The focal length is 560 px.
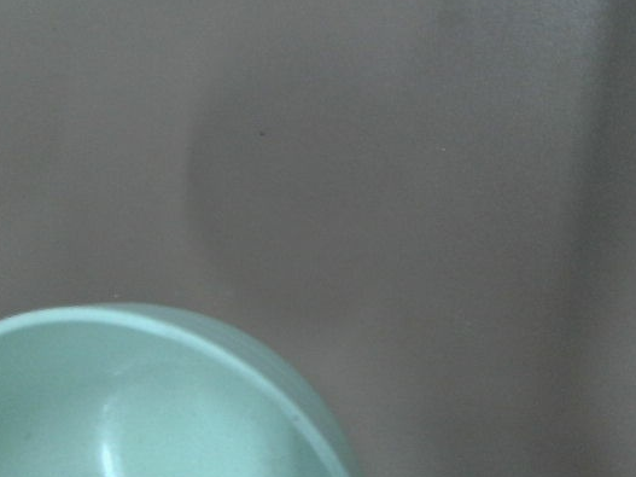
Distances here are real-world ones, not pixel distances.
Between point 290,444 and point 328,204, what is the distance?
136 millimetres

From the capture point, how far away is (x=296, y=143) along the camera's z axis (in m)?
0.298

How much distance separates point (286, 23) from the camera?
11.64 inches

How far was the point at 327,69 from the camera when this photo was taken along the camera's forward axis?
11.41 inches

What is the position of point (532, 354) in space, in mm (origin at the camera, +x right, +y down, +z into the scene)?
(102, 55, 265)

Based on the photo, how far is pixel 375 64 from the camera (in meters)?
0.281

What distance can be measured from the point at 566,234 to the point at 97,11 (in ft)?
0.958

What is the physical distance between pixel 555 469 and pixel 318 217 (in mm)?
169

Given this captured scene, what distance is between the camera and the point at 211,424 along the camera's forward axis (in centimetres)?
19.8

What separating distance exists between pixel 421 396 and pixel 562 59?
0.175 metres

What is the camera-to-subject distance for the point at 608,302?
0.830ft

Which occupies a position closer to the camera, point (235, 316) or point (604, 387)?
point (604, 387)

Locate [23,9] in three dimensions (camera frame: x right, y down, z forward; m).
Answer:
(-0.186, -0.145, 0.354)

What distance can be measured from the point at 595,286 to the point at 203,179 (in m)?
0.210

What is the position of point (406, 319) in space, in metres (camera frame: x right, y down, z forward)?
(0.045, 0.041, 0.284)

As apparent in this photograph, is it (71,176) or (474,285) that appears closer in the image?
(474,285)

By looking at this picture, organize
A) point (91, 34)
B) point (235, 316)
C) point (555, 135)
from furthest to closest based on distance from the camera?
point (91, 34) > point (235, 316) > point (555, 135)

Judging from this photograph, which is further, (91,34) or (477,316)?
(91,34)

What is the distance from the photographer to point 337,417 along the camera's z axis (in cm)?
29.9

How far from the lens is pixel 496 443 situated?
273mm

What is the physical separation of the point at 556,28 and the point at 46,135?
0.984ft

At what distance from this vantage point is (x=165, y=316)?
19.9cm

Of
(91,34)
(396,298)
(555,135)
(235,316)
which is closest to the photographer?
(555,135)
